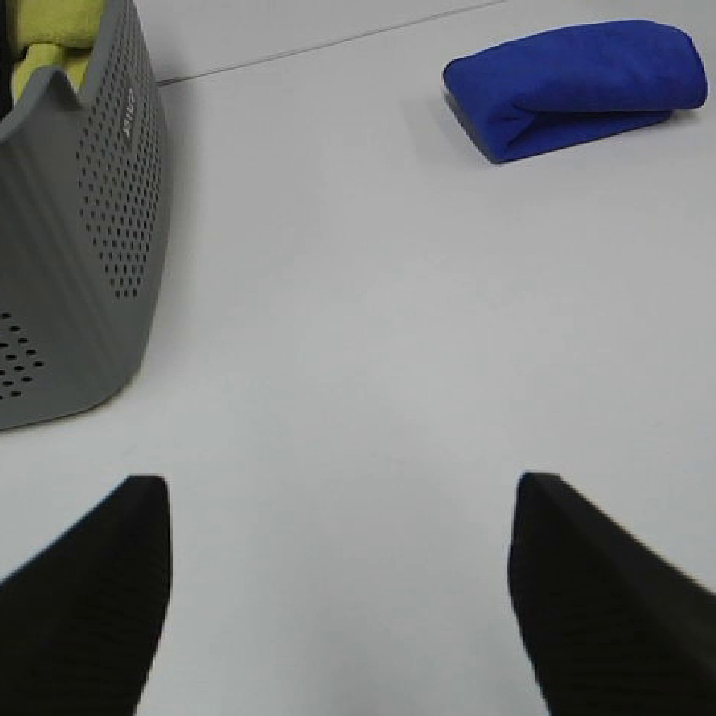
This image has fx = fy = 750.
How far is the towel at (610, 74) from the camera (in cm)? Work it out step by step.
True size ≈ 17.6 cm
Endpoints: (462, 113), (696, 53)
Size in the image = √((696 − 462)² + (113 − 53)²) = 242 px
Distance from the camera = focal length × true size ÷ size in the image = 750 × 17.6 ÷ 242 = 54.5 cm
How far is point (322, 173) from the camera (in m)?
0.581
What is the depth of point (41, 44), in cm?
48.3
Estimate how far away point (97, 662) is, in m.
0.088
